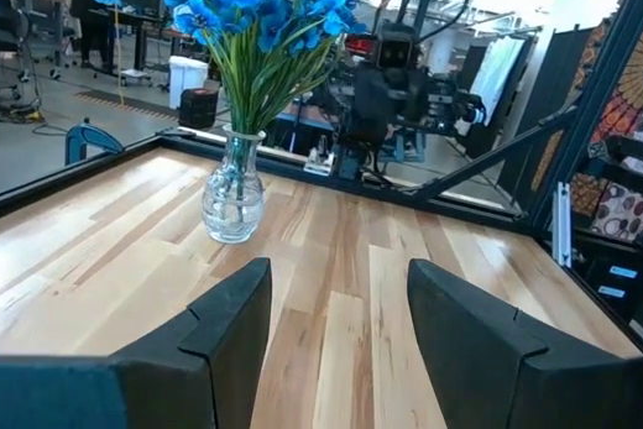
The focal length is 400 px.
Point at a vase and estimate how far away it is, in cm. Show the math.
Location: (233, 200)
Endpoints: (231, 243), (233, 131)
Apparent size = √((233 - 231)² + (243 - 131)²) = 112 px
Physical size ≈ 13.3 cm
Depth = focal length · physical size / apparent size = 400 · 13.3 / 112 = 47.5 cm
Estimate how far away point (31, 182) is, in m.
0.493
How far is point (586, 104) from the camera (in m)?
0.655
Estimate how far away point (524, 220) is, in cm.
74.7
